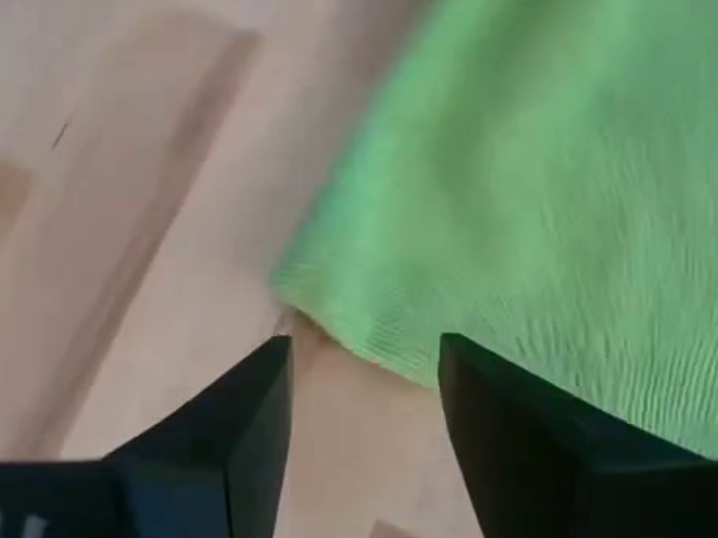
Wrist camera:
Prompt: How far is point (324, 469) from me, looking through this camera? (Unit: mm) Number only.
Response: 125

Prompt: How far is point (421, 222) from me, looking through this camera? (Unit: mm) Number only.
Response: 137

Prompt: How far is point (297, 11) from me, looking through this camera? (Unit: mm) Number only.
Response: 137

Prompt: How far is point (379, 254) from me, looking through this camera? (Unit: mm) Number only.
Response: 134

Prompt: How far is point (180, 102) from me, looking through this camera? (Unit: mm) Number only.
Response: 133

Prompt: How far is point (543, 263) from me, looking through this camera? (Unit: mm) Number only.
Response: 139

